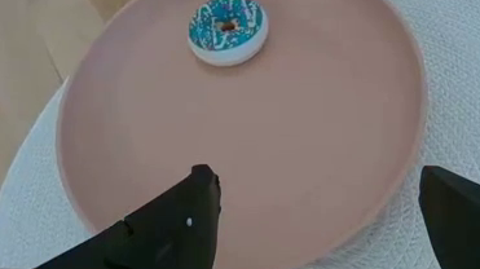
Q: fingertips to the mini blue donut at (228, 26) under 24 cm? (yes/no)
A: yes
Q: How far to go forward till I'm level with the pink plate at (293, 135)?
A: Still 11.1 cm.
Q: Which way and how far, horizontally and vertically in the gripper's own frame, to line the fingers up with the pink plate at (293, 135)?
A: The gripper should go 0.2 cm left and 3.5 cm down.
